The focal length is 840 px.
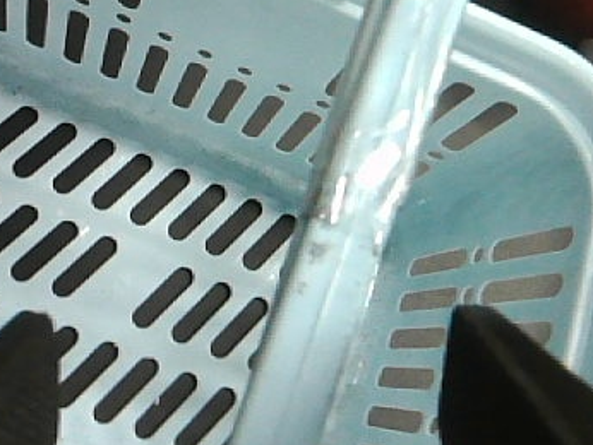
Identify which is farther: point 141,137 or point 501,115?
point 141,137

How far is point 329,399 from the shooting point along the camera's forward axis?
126 millimetres

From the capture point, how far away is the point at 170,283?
37.1cm

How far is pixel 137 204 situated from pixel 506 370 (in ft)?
0.959

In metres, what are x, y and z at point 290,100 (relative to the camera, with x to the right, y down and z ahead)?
(-0.002, -0.048, 0.326)

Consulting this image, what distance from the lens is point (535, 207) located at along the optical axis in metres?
0.294

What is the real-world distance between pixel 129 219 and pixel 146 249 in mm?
15

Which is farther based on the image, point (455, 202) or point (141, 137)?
point (141, 137)

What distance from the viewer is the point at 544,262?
285mm

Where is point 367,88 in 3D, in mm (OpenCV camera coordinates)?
(11, -21, 134)

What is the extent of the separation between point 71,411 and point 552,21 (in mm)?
291

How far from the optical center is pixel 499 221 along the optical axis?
31.2cm

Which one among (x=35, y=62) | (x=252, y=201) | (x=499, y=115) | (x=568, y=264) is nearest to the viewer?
(x=568, y=264)

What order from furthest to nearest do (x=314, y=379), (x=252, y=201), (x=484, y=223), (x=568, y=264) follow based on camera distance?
(x=252, y=201), (x=484, y=223), (x=568, y=264), (x=314, y=379)

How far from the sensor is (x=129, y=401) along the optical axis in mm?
356

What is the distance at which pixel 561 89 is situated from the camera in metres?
0.274

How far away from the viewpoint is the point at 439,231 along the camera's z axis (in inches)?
13.90

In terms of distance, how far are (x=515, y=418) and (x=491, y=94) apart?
201 mm

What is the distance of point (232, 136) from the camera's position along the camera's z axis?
0.368 metres

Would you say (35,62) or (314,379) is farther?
(35,62)

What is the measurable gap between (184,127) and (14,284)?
9.9cm

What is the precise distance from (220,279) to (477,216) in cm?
11.8

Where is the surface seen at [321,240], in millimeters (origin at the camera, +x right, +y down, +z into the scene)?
(4, 3, 128)
